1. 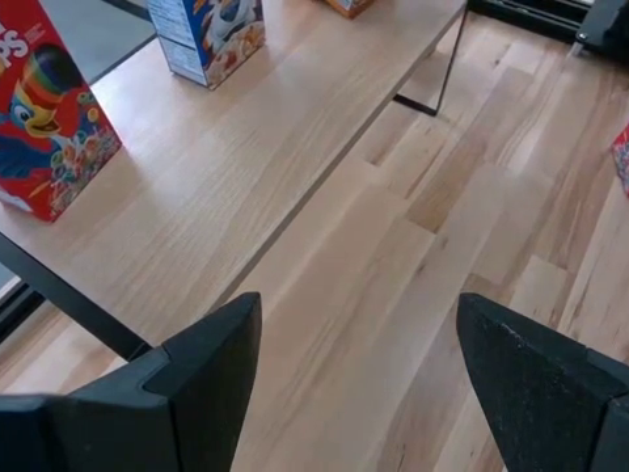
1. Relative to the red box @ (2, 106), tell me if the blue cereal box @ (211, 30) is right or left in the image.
right
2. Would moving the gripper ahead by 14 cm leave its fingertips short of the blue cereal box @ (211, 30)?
yep
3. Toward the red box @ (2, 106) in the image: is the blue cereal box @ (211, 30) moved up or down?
down
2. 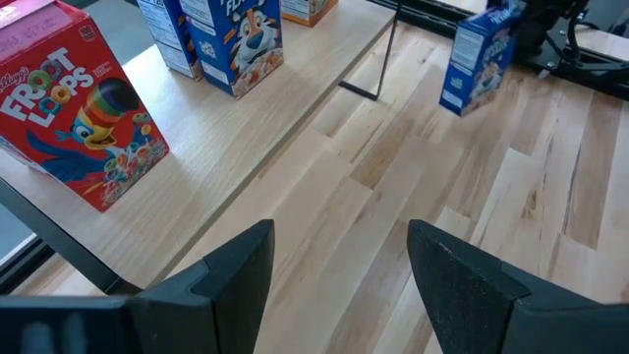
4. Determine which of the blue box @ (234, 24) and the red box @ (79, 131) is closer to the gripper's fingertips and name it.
the red box
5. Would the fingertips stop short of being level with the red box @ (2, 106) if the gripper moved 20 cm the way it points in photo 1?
nope
